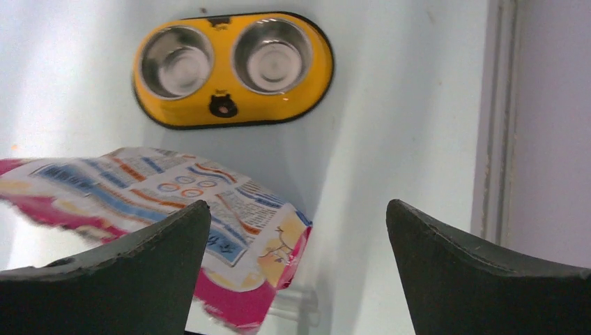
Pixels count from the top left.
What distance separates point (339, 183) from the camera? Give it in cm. The depth is 52 cm.
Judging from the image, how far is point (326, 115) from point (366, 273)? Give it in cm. I'd say 28 cm.
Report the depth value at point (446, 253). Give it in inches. Maybe 3 in.
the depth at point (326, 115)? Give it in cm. 53 cm.
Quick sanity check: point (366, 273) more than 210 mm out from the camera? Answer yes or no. Yes
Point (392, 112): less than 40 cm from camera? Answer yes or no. No
